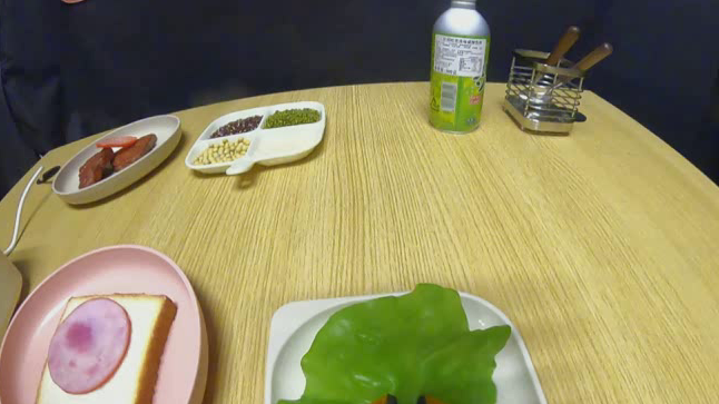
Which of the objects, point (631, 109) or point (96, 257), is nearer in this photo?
point (96, 257)

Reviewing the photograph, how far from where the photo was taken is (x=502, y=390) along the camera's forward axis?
0.15 m

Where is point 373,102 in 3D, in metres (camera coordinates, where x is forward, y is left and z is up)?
(0.533, -0.017, 0.172)

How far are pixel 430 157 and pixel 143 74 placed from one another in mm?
679

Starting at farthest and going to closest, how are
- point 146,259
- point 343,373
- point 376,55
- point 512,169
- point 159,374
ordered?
point 376,55 > point 512,169 > point 146,259 > point 159,374 > point 343,373

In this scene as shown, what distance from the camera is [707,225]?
25.0 cm

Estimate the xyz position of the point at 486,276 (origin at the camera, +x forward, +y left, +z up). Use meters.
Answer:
(0.234, -0.087, -0.058)

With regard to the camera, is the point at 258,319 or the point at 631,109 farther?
the point at 631,109

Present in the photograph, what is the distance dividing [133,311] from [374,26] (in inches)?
24.70

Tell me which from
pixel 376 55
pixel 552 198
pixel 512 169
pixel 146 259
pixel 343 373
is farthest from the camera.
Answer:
pixel 376 55

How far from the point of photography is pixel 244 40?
620mm

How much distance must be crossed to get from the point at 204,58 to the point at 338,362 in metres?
0.72

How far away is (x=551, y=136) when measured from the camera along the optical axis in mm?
417

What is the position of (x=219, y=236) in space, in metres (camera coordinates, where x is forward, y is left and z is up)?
(0.293, 0.119, -0.030)

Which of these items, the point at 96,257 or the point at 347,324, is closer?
the point at 347,324

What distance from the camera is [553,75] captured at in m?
0.37

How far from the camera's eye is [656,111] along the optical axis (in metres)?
0.63

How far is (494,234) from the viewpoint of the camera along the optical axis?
0.888 ft

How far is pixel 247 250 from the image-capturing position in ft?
0.90

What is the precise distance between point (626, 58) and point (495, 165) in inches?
22.22

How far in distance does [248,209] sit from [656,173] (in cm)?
45.8

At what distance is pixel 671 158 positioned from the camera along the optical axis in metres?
0.36

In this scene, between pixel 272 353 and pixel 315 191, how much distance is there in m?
0.19
